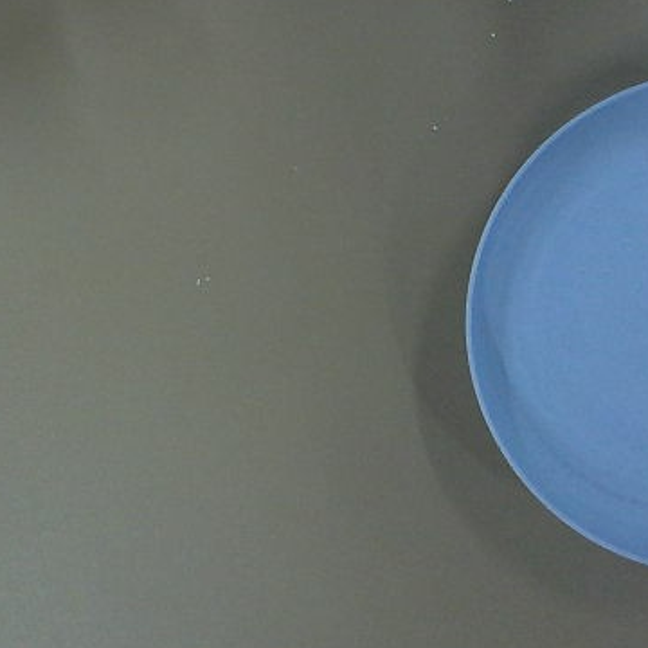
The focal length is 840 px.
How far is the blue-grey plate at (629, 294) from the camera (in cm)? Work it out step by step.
True size ≈ 21.2 cm
Edge pixels: (626, 92), (626, 555)
Apparent size = 555 - 92 = 463 px
Distance from the camera = focal length * true size / apparent size = 840 * 21.2 / 463 = 38.5 cm
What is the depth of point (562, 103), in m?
0.401
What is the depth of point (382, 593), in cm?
40.9
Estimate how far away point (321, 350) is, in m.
0.410
